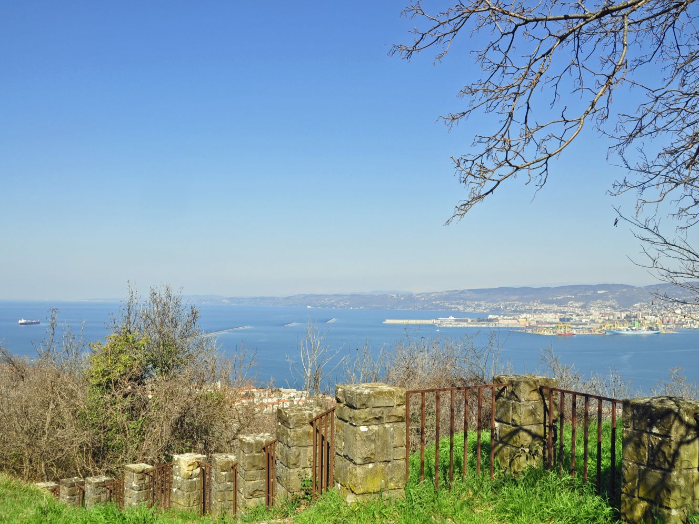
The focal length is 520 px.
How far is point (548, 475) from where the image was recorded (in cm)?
617

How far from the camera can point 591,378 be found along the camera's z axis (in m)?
25.3

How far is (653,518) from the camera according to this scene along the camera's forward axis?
4826 mm

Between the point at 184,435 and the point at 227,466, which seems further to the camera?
the point at 184,435

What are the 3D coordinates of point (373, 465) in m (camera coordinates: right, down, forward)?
(0.27, 2.35, 5.99)

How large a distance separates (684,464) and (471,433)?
6.69 metres

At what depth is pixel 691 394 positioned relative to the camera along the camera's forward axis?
2479 cm

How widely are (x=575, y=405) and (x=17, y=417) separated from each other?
1875 centimetres

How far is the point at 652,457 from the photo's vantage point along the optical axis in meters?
4.83

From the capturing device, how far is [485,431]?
11344mm

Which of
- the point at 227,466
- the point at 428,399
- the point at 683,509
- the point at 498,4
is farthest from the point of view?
the point at 428,399

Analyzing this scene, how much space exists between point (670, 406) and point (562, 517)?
5.37 ft

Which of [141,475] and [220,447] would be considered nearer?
[141,475]

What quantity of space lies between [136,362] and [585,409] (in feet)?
60.6

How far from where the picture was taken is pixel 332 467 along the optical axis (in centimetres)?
714

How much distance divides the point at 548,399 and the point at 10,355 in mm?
31221

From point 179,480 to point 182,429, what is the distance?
28.2 feet

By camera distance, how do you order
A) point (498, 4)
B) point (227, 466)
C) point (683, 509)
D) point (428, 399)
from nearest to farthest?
point (683, 509), point (498, 4), point (227, 466), point (428, 399)

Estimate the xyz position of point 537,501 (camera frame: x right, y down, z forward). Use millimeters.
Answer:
(2019, 2586, 5636)

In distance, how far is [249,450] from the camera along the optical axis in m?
9.36

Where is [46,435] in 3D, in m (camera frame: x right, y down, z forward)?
(-10.12, 5.80, 17.00)

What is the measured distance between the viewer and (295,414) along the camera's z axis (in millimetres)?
8166

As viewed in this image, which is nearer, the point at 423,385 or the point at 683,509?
the point at 683,509
